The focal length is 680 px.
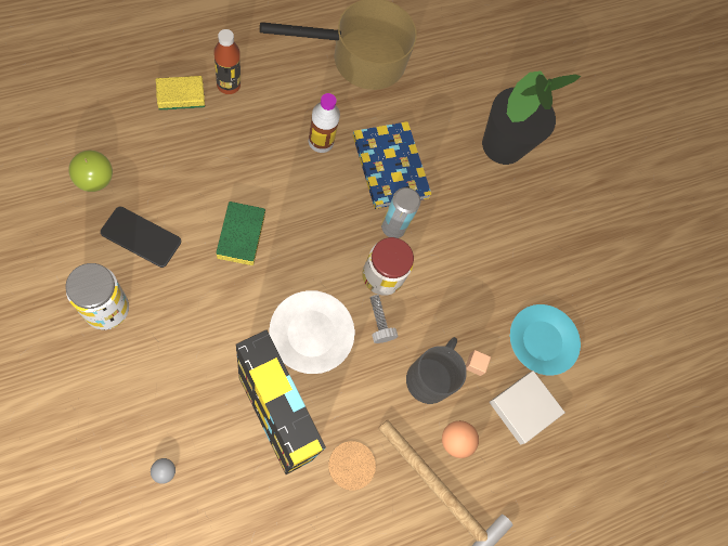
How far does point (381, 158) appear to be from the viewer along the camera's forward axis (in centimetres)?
144.5

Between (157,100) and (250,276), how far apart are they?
429 millimetres

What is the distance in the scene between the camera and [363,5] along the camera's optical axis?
149.8 cm

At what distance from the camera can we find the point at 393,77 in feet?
4.934

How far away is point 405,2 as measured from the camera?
1.619 metres

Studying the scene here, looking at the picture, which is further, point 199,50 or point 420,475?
point 199,50

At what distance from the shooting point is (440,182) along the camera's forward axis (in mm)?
1469

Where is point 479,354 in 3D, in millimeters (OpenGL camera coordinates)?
(219, -156, -1316)

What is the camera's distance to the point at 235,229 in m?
1.330

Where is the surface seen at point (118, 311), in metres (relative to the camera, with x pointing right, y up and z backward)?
(-0.442, -0.069, -1.208)

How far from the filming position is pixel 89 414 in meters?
1.201

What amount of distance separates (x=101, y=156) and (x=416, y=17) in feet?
2.608

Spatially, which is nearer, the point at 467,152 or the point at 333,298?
the point at 333,298

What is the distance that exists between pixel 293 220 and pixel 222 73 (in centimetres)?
33.9

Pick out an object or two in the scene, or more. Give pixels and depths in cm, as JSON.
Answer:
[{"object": "jar", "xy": [96, 296], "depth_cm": 113.1}, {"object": "box", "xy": [527, 407], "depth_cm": 130.2}, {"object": "book", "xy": [390, 161], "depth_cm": 144.6}, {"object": "bolt", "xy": [381, 323], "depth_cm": 131.0}]

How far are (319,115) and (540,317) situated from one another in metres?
0.597

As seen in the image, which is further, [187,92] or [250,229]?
[187,92]

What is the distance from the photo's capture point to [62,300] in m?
1.261
